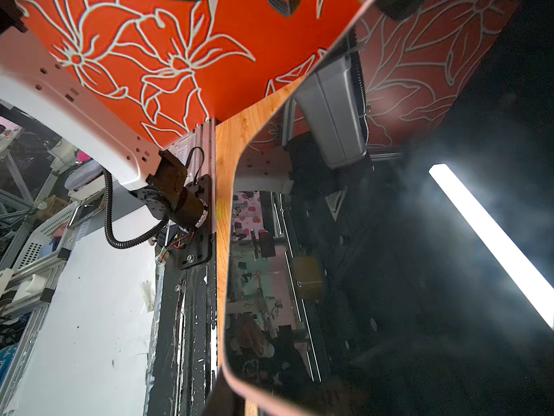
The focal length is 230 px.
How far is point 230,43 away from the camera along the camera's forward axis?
0.52 metres

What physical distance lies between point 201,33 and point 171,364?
23.72 inches

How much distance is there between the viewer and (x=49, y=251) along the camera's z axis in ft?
2.74

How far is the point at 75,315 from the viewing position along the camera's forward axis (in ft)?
1.55

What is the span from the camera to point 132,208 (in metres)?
0.59

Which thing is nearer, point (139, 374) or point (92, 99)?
point (92, 99)

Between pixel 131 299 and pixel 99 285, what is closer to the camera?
pixel 131 299

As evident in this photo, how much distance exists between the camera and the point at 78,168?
70.0cm

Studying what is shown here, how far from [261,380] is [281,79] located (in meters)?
0.63

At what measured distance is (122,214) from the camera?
1.949ft

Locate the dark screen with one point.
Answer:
(394, 252)

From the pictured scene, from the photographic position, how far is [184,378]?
321 mm

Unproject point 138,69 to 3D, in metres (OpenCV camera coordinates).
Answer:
(-0.332, -0.309, 0.516)

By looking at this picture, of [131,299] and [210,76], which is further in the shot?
[210,76]

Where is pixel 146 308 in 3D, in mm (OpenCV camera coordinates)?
(-240, 171, 406)

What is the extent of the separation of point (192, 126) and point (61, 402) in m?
0.63

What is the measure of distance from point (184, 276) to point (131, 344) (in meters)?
0.14

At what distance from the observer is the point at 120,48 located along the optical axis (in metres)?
0.48
